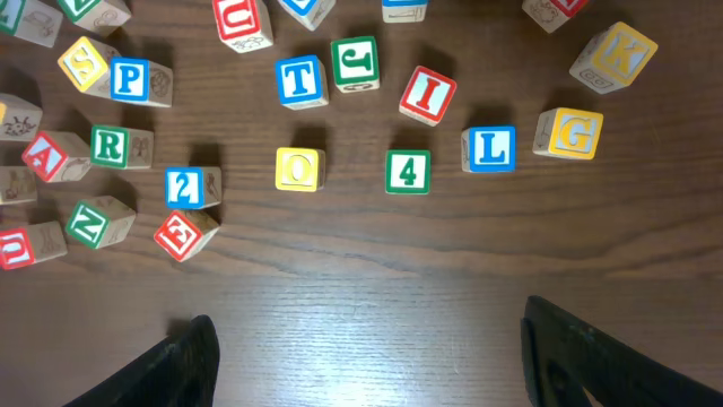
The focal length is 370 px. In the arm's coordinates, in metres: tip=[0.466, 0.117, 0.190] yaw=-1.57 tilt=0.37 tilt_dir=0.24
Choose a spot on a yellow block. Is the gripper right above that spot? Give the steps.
Yellow block: at (626, 51)
Where the gripper would land: (381, 229)
Offset right in the picture ≈ 0.155 m
Offset up in the picture ≈ 0.123 m
Picture right, in the arm's axes = (cos(yaw), sin(yaw)) = (cos(-1.57), sin(-1.57)) = (0.001, -1.000)
Picture up, in the arm's axes = (-sin(yaw), cos(yaw)) = (1.000, 0.001)
Move = offset right × picture right + offset up × picture up = 0.155 × (0.001, -1.000) + 0.123 × (1.000, 0.001) = (0.123, -0.155) m
New position = tip + move = (0.466, 0.117) + (0.123, -0.155) = (0.589, -0.038) m
Distance to move = √(0.123² + (-0.155)²) = 0.198 m
Lined up (within 0.02 m)? 0.198 ≥ 0.02, so no
